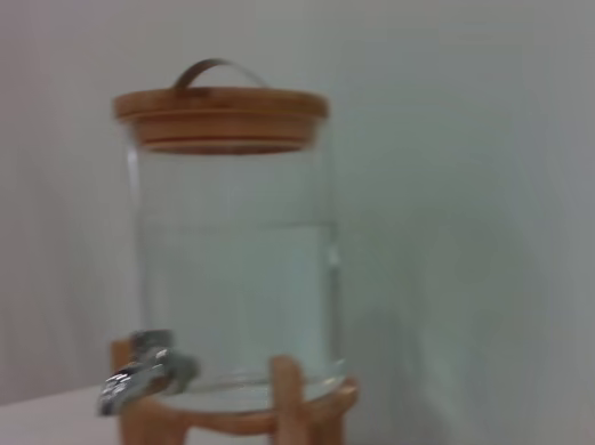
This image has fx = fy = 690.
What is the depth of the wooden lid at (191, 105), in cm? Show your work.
Actual size ≈ 14.3 cm
Endpoints: (114, 104), (327, 109)
Size in the image = √((327 - 114)² + (109 - 104)²) = 213 px
Distance from the camera = focal length · actual size / size in the image = 690 · 14.3 / 213 = 46.3 cm
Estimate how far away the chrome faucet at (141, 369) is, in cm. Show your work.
Actual size ≈ 3.8 cm
Endpoints: (131, 341), (150, 394)
Size in the image = √((150 - 131)² + (394 - 341)²) = 56 px
Distance from the camera = focal length · actual size / size in the image = 690 · 3.8 / 56 = 46.8 cm
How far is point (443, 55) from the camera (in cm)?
56.5
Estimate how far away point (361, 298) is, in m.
0.66
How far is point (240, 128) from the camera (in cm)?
45.5
